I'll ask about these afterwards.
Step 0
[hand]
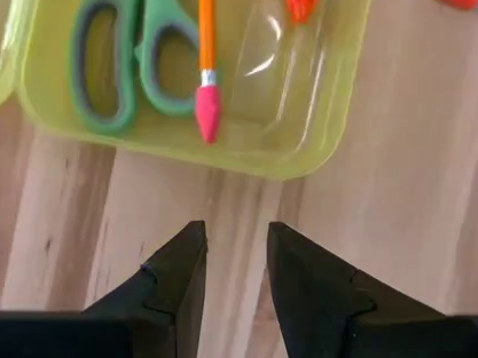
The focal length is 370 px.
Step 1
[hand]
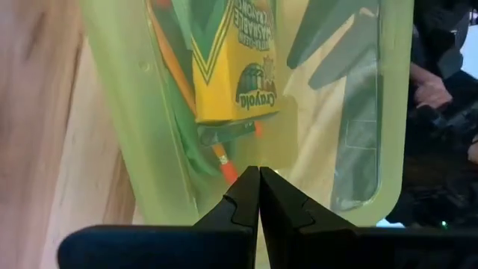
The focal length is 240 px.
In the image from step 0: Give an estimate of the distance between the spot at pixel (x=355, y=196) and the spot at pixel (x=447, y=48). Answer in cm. Around 8.9 centimeters
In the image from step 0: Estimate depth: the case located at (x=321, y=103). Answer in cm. Around 19.3 centimeters
